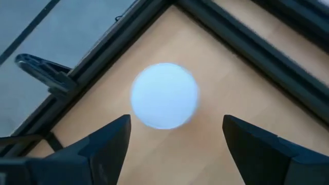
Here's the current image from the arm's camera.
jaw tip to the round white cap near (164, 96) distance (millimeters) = 18
